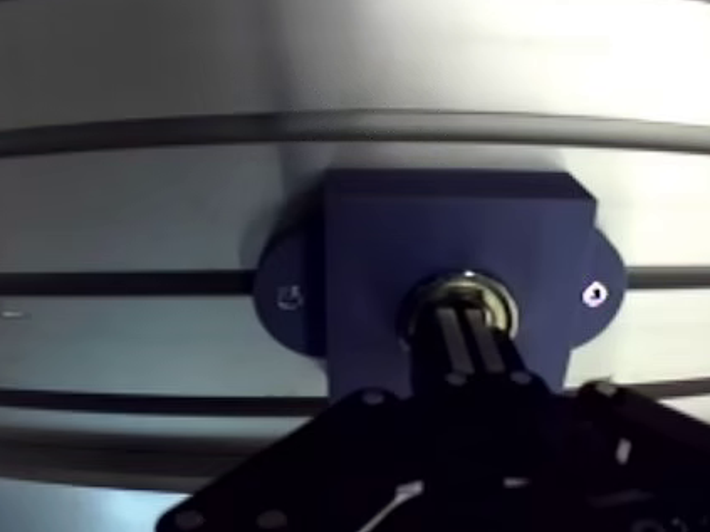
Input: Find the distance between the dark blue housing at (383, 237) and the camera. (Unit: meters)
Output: Around 0.172 meters.
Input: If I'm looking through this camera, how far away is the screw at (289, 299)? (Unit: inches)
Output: Roughly 7.7 inches.
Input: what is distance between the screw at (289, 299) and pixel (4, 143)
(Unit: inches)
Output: Close to 4.2 inches.
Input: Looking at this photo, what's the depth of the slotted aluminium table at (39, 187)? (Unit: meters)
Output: About 0.185 meters from the camera.
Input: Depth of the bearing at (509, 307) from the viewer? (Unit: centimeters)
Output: Approximately 17.6 centimeters.
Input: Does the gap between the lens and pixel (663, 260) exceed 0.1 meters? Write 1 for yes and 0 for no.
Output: 1
